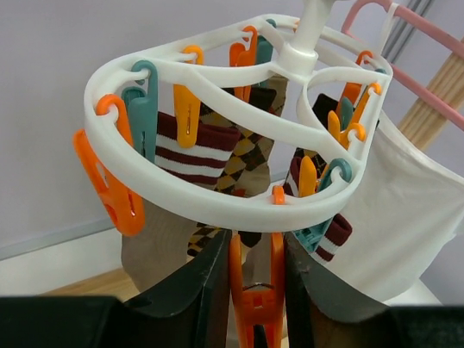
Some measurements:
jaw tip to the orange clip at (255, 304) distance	1.1 in
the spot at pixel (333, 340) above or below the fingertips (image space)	below
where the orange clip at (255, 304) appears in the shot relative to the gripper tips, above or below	below
